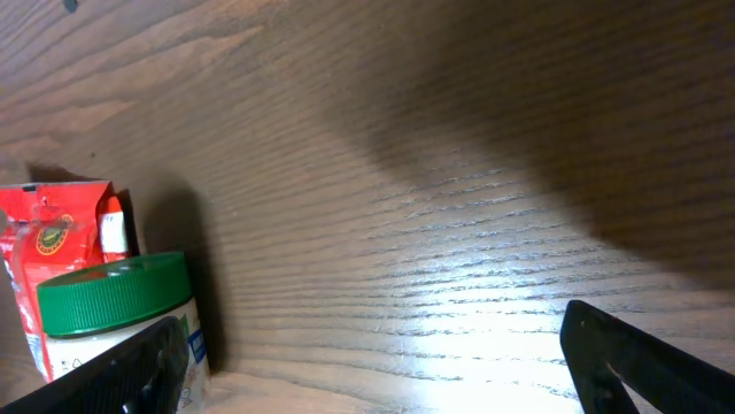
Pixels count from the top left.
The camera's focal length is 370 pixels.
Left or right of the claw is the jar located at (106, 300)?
left
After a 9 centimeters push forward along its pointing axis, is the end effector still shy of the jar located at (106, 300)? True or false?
False.
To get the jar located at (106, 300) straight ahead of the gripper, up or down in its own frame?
Down.
